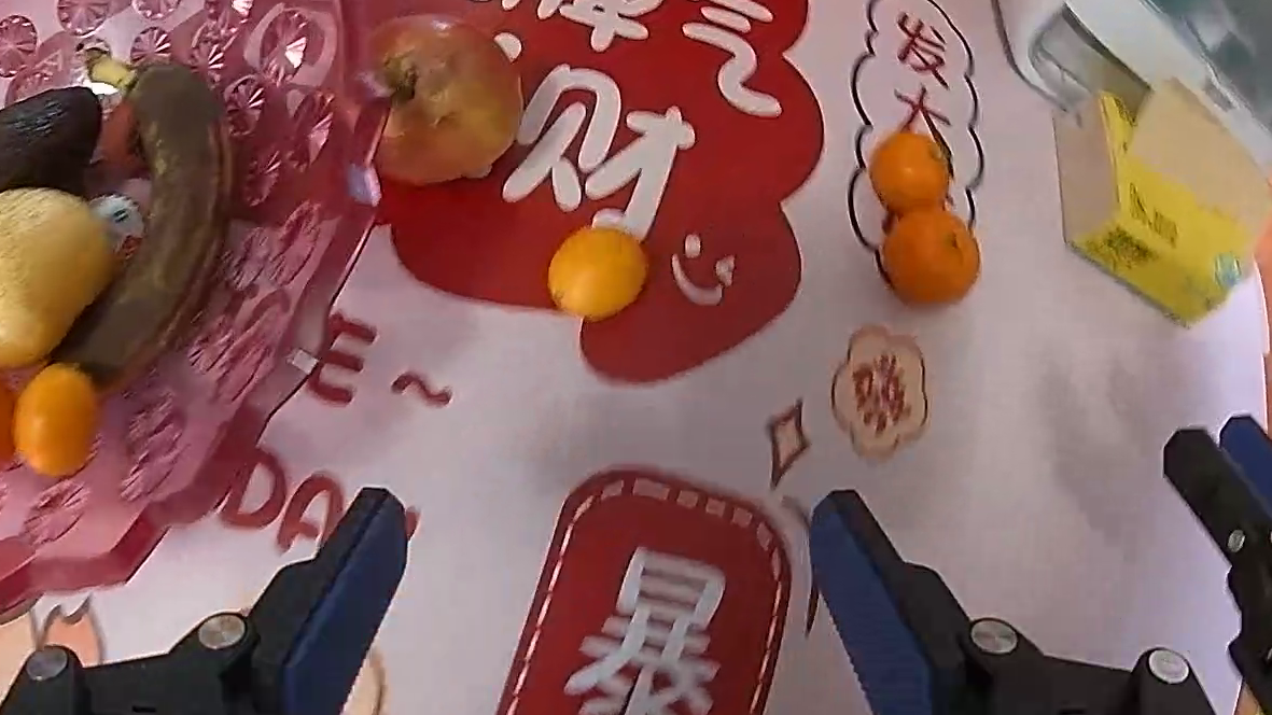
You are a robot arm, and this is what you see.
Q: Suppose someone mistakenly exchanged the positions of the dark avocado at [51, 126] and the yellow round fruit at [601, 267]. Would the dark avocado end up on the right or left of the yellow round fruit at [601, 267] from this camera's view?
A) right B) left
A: A
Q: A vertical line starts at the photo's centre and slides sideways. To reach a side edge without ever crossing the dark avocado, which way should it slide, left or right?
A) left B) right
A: B
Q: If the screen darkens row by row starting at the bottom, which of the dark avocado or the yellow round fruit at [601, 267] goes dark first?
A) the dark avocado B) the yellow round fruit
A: B
